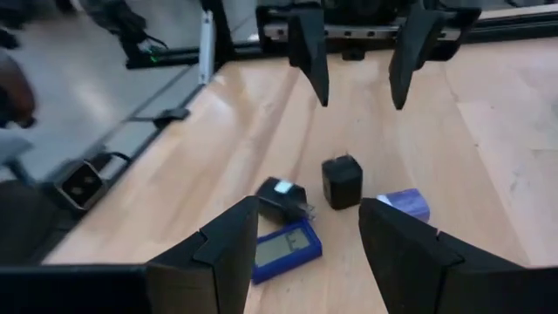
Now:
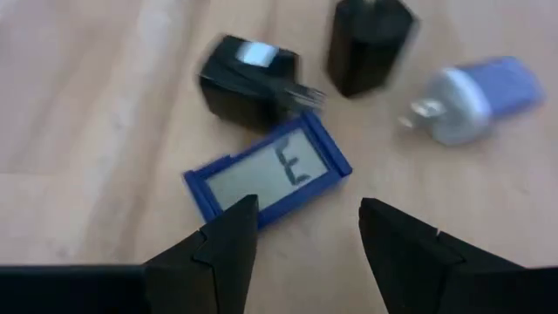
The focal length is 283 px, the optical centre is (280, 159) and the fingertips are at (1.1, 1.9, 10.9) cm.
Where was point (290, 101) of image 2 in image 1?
[298, 211]
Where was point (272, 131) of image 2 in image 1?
[287, 226]
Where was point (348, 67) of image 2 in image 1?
[330, 195]
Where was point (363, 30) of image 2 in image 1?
[334, 176]
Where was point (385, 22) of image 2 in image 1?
[346, 172]
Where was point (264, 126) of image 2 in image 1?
[284, 224]
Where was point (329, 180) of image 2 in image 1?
[310, 249]
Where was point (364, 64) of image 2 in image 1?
[336, 194]
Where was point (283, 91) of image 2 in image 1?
[295, 205]
